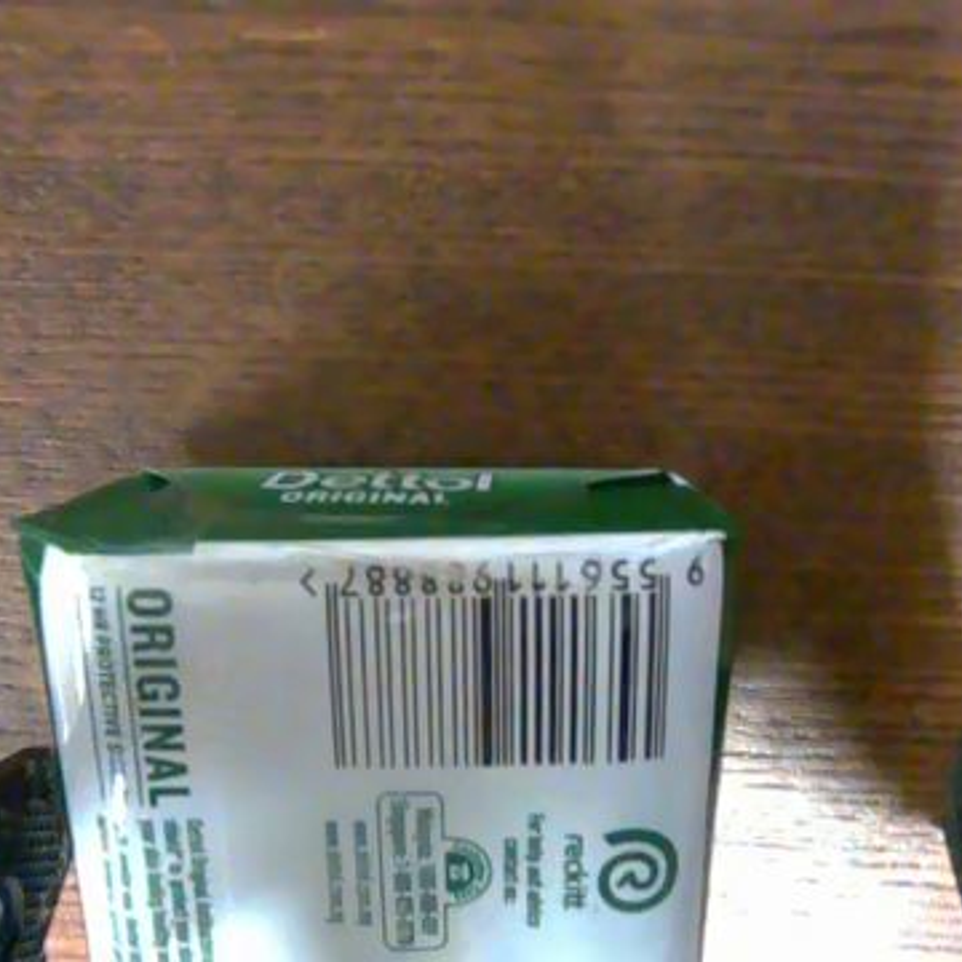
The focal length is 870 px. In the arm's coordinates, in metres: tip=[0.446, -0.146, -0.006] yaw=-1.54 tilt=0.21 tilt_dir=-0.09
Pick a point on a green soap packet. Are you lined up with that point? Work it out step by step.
Green soap packet: pixel (399, 696)
Spot straight below the gripper: (482, 796)
Error right in the picture ≈ -0.007 m
Error up in the picture ≈ 0.024 m
Picture right, in the arm's axes = (cos(yaw), sin(yaw)) = (cos(-1.54), sin(-1.54)) = (0.031, -1.000)
Picture up, in the arm's axes = (-sin(yaw), cos(yaw)) = (1.000, 0.031)
Move = error right × picture right + error up × picture up = -0.007 × (0.031, -1.000) + 0.024 × (1.000, 0.031) = (0.024, 0.008) m
Target = tip + move = (0.446, -0.146) + (0.024, 0.008) = (0.470, -0.138) m
Length of the move = √(0.024² + 0.008²) = 0.025 m
Lined up (within 0.02 m)? 0.025 ≥ 0.02, so no
